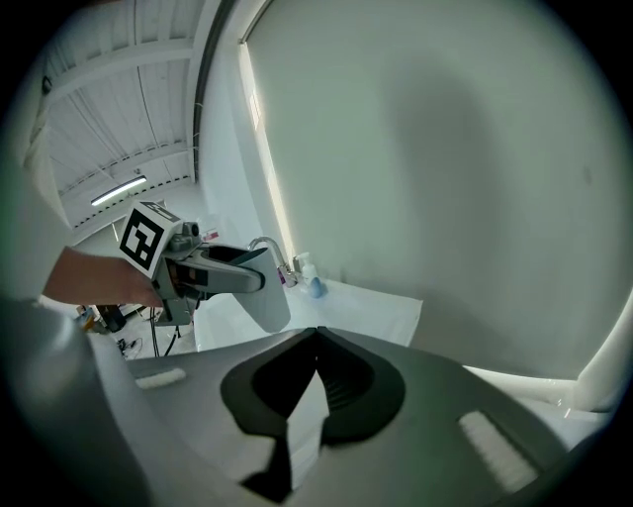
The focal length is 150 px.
- How far is point 198,243 located from point 267,169? (in cm) No need to be exact. Return JSON.
- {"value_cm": 81}
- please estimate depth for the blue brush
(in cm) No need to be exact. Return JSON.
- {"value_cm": null}
- Any cup in view? Return JSON.
- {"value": true}
